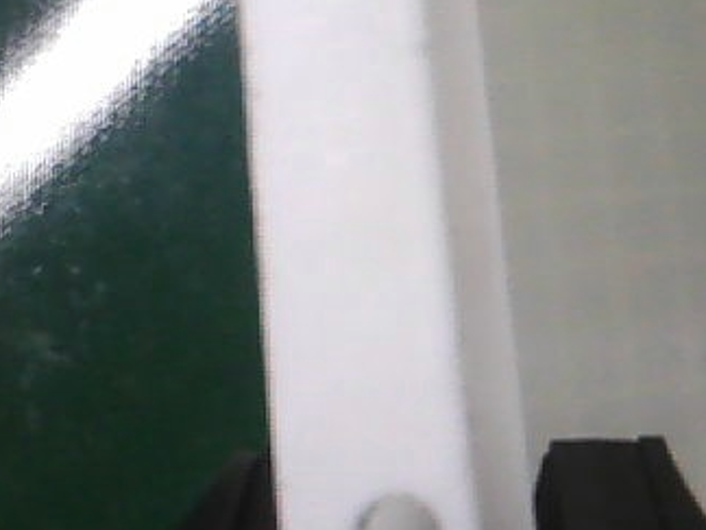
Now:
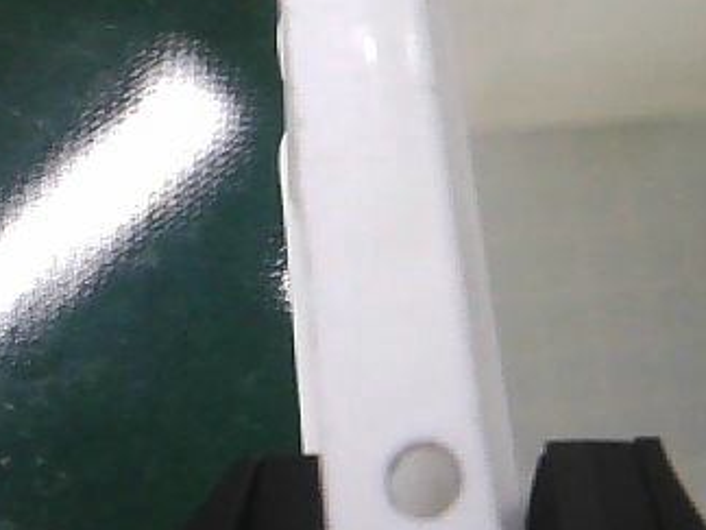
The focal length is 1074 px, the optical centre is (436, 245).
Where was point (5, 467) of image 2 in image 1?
[38, 277]
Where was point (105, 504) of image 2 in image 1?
[147, 320]
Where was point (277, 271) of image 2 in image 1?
hidden
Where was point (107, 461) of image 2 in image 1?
[147, 274]
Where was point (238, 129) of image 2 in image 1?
out of view
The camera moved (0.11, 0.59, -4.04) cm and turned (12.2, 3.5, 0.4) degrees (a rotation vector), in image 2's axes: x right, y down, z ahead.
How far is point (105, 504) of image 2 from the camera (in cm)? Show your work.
Same point in image 1: (147, 320)
Lens distortion: small
Corrected for the turn = (147, 320) rotated by (-12.2, -3.5, -0.4) degrees = (64, 563)
Parallax in y = 563 − 504 = 59 px
Pixels from centre = 563 − 245 = 318 px
Depth = (focal length × move down − pixels from centre × move ahead) ÷ parallax = (1074 × 0.59 − 318 × (-4.04)) ÷ 59 = (633.66 − (-1284.72)) ÷ 59 = 1918.38 ÷ 59 = 32.5 cm
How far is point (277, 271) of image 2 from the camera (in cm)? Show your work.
Same point in image 1: hidden, so can't triangulate
Depth ≈ 34.8 cm
